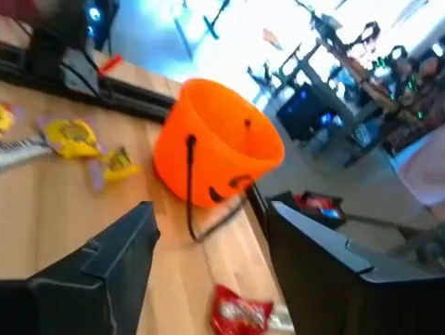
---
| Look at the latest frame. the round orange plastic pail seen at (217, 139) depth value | 35.8 cm |
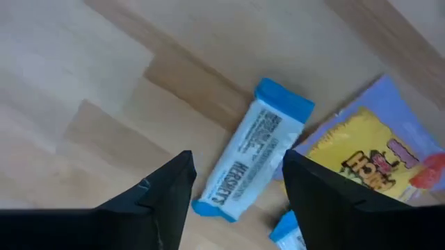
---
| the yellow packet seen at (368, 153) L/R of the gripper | Right |
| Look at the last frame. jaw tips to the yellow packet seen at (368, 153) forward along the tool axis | 1.8 cm |
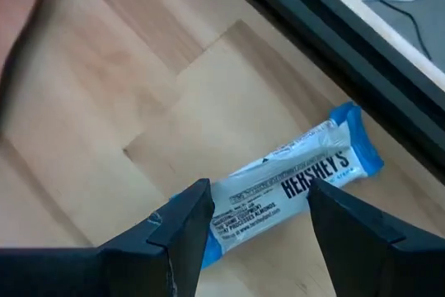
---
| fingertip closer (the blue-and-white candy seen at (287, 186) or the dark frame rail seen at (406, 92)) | The blue-and-white candy |
